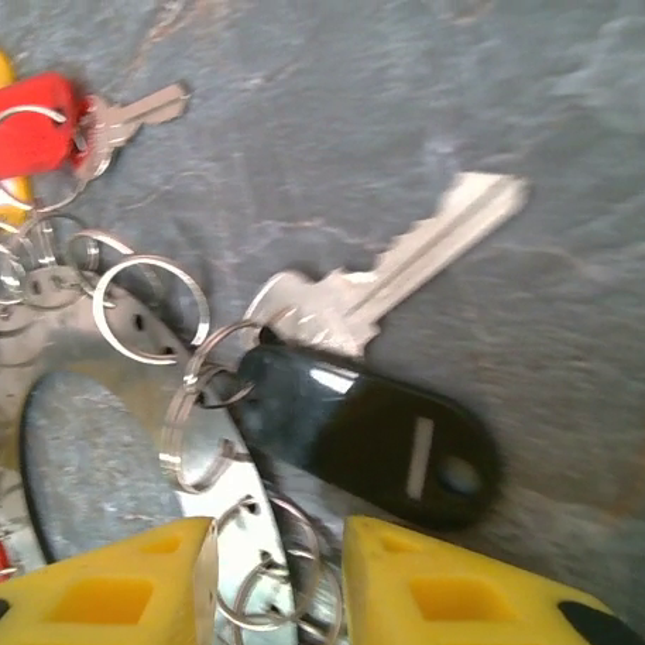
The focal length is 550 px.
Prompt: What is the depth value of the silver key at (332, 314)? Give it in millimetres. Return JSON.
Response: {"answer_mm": 89}

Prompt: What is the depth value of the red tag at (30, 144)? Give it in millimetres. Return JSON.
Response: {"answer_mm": 129}

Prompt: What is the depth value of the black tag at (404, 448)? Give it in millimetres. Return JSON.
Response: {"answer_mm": 83}

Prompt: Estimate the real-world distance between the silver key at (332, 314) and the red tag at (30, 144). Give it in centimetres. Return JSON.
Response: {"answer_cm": 8.9}

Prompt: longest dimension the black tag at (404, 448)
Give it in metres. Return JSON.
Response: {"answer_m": 0.047}

